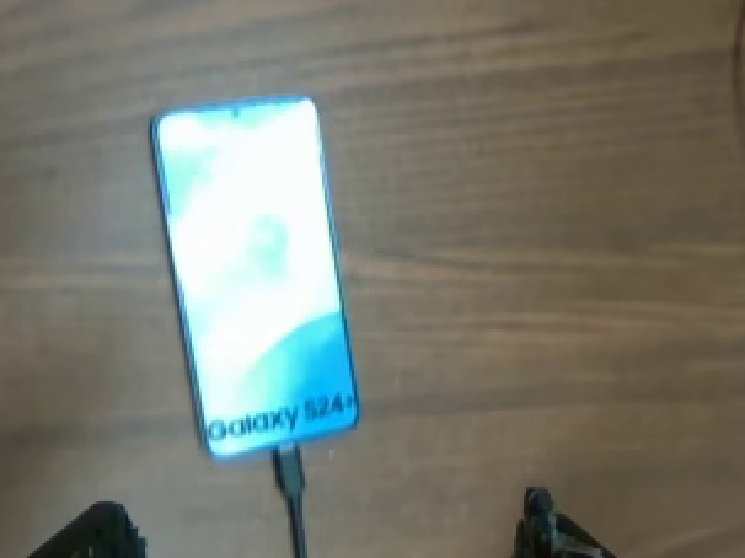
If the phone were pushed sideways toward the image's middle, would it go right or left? right
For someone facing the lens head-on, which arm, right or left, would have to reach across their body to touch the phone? left
